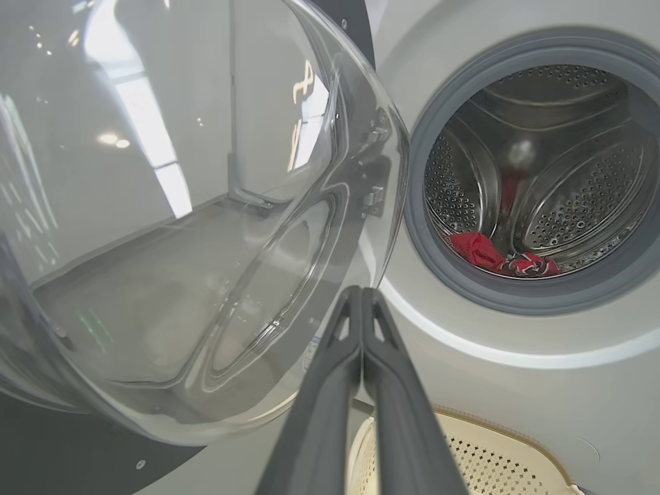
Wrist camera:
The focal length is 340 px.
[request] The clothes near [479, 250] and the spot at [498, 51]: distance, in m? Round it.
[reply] Approximately 0.27 meters.
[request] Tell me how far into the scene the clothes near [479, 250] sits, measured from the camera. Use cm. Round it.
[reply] Approximately 49 centimeters.
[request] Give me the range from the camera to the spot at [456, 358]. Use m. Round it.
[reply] Approximately 0.47 meters.
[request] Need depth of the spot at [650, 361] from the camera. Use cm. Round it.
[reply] Approximately 36 centimeters.
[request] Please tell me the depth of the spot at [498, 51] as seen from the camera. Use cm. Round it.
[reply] Approximately 32 centimeters.
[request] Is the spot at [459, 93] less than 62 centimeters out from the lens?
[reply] Yep.
